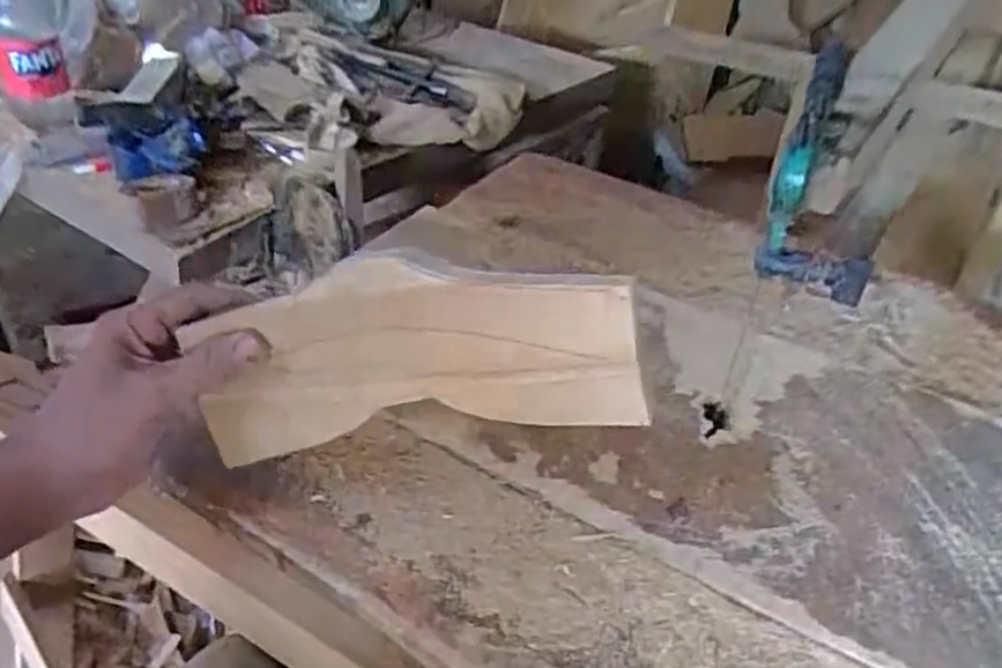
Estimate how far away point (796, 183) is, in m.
0.42
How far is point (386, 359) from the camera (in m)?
0.40
